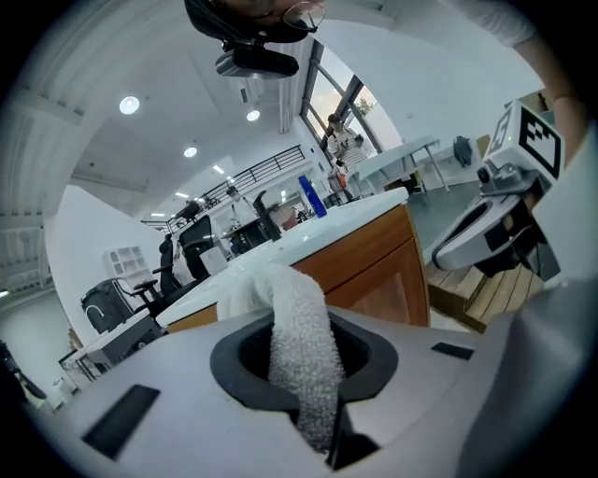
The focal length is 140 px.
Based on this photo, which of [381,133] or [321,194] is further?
[321,194]

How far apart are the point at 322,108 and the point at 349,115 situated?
1533 millimetres

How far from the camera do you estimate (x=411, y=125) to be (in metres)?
1.66

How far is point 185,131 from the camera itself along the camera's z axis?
3.85 m

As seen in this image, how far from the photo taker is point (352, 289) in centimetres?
25.0

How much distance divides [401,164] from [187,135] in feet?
23.55

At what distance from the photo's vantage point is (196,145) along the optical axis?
481.6 cm

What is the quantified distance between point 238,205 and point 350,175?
2.06 meters

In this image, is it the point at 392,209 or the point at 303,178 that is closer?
the point at 392,209

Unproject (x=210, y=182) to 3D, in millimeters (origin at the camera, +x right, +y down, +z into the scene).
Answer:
(-4512, -2809, 6300)

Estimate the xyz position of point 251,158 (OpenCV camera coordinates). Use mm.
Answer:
(-2350, -3959, 6345)

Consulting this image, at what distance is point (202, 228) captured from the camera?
54.30 inches

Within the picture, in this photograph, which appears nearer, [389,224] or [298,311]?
[298,311]

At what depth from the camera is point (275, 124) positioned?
5.74 metres

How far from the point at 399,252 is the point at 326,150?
678.0 cm

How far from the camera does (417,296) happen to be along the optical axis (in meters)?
0.27

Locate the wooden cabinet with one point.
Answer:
(374, 271)

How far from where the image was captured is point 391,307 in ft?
0.88

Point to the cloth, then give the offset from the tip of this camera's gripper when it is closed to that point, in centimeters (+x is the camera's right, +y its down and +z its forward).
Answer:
[301, 341], offset (-0.7, 0.0, -4.7)
